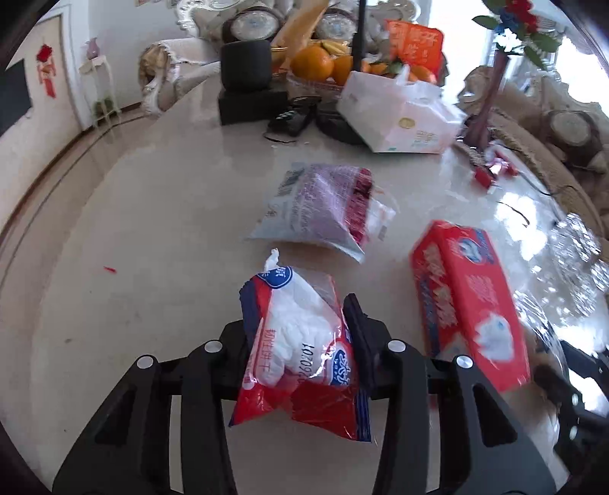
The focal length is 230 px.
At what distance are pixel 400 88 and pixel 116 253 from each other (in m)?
0.28

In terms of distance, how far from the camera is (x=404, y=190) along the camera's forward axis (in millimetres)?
198

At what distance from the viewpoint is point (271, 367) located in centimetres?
6.3

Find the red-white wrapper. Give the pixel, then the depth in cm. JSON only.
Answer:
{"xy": [300, 342], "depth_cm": 6.9}

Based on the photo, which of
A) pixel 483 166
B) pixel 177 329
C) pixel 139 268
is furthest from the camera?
pixel 483 166

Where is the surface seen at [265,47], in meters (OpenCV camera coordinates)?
(-0.053, -0.269, 0.226)

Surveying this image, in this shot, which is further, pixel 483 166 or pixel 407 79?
pixel 483 166

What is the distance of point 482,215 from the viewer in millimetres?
187

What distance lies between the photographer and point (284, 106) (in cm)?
27.5

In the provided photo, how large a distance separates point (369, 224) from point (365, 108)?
0.481ft

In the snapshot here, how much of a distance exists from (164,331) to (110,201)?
0.557ft

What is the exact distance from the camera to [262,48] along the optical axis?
0.736 feet

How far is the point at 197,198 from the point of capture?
181mm

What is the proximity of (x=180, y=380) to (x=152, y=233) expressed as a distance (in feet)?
0.44

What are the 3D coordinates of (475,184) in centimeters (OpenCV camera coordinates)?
(21.0, -7.6, 22.3)

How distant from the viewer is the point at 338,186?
132mm

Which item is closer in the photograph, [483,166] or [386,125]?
[386,125]

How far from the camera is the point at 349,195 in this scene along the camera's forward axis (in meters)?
0.13
